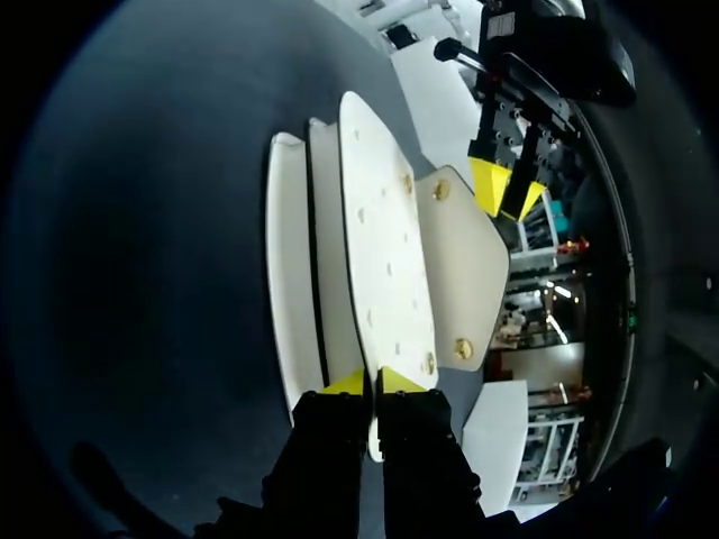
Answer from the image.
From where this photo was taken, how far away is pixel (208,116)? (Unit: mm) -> about 94 mm
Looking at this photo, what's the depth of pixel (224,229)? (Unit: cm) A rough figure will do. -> about 11 cm
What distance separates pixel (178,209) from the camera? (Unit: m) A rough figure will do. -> about 0.08 m
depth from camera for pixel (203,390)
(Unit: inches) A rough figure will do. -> about 3 in
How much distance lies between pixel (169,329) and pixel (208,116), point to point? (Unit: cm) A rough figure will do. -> about 12 cm
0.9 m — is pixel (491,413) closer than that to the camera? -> yes
